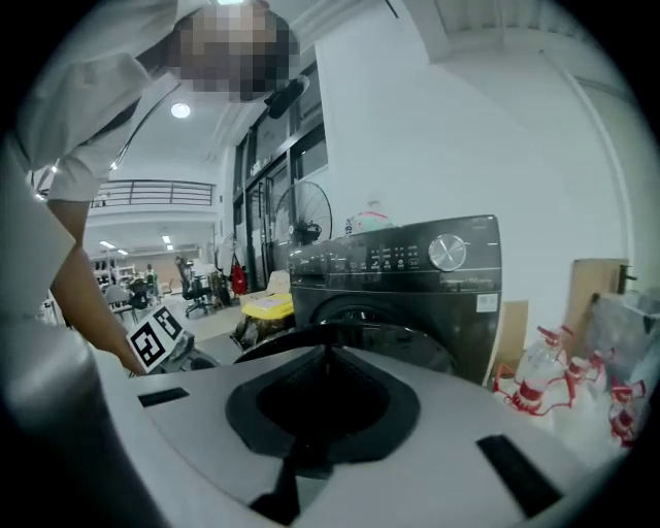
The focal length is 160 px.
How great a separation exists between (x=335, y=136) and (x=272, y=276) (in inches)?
68.20

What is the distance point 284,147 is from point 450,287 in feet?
9.53

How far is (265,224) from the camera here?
2748 millimetres

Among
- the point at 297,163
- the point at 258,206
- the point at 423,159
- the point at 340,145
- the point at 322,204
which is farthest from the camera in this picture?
the point at 258,206

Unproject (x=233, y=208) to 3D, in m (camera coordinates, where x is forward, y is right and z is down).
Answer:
(3.851, -2.725, -1.651)

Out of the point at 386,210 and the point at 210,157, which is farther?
the point at 210,157

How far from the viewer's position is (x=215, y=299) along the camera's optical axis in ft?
9.79

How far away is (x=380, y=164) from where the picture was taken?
1043mm

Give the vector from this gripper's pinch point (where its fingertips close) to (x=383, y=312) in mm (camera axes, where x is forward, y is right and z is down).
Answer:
(236, 132, 55)

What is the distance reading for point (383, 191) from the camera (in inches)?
41.98

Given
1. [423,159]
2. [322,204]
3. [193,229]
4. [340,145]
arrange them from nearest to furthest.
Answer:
[423,159]
[340,145]
[322,204]
[193,229]

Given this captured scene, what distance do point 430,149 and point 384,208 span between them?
549 millimetres

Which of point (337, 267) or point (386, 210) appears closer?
point (337, 267)

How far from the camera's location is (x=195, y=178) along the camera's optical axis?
3.69 m

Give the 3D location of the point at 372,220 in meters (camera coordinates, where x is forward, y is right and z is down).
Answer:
(0.497, 0.145, -0.156)

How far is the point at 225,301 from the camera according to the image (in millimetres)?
2985

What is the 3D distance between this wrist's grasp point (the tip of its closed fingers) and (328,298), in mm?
342

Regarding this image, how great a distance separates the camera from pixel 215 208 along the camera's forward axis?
4.25 meters

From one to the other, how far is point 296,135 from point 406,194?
205.7cm

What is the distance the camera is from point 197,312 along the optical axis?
2.53m

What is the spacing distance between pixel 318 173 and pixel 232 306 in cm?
296.8

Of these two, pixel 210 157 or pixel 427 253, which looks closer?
pixel 427 253

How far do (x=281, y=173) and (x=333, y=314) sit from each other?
2753 millimetres

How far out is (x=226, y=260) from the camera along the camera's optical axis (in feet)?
9.84

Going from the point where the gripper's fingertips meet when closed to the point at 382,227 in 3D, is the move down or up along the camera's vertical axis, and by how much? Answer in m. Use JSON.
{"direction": "up", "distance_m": 0.184}

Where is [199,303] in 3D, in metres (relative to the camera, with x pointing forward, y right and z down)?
(2.689, -2.766, 0.787)

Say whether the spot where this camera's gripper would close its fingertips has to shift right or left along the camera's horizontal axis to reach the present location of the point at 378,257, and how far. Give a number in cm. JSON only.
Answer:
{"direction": "right", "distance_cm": 11.7}
